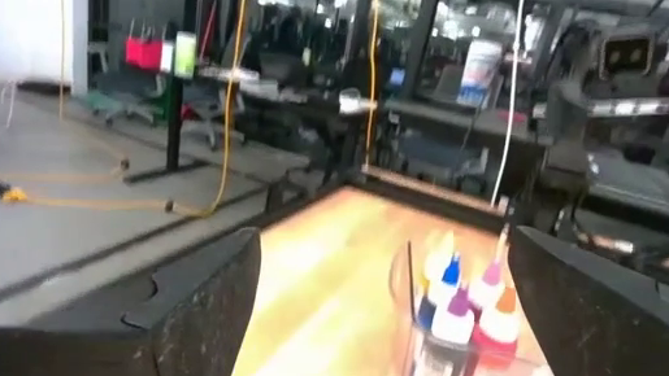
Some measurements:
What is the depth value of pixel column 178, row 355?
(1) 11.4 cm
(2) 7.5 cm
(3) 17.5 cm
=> (2) 7.5 cm
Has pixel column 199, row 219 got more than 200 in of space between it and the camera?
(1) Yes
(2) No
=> (2) No
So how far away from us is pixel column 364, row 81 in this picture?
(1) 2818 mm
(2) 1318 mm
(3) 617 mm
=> (1) 2818 mm
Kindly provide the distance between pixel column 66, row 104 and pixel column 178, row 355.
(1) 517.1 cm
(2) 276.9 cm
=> (1) 517.1 cm
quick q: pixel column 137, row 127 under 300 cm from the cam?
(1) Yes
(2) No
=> (2) No
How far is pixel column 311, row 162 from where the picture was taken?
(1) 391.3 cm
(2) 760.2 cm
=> (1) 391.3 cm
